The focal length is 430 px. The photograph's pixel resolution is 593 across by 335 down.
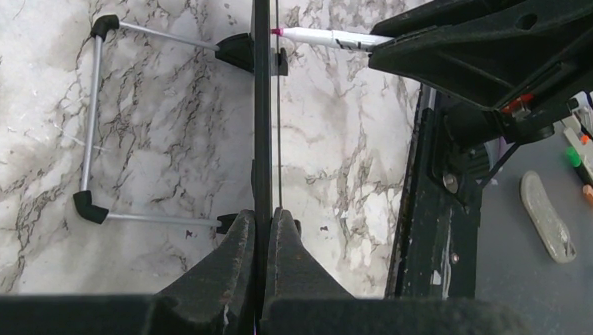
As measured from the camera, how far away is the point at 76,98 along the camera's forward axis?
0.973 ft

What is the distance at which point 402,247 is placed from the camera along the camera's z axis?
472 millimetres

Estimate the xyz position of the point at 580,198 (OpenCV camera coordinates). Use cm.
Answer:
(55.3, 6.0, 85.0)

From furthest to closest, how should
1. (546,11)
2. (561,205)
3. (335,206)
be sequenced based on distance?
(561,205)
(335,206)
(546,11)

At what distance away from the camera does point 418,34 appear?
0.241 meters

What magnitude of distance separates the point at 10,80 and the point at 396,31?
0.798 ft

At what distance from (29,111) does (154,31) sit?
12.1 cm

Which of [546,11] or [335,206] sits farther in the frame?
[335,206]

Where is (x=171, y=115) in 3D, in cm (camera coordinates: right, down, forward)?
(-9.9, -4.1, 34.0)

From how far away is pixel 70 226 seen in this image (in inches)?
10.65

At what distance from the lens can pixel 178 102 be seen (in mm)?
347

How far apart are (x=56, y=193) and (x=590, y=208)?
3.107 feet

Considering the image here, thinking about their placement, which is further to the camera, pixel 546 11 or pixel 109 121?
pixel 109 121

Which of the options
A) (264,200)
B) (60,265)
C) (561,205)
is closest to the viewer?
(264,200)

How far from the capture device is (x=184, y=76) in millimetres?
358

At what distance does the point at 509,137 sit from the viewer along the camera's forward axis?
0.523 metres

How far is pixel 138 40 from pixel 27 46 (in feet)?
0.265

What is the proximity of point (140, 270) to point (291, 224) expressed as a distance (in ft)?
0.655

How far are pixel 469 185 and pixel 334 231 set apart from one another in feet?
0.868

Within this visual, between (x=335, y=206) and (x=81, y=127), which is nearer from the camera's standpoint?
(x=81, y=127)

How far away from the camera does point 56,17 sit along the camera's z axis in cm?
30.4

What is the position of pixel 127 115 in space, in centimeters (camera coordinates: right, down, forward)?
(-12.5, -3.8, 31.6)

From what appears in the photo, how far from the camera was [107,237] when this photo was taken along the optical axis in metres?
0.283
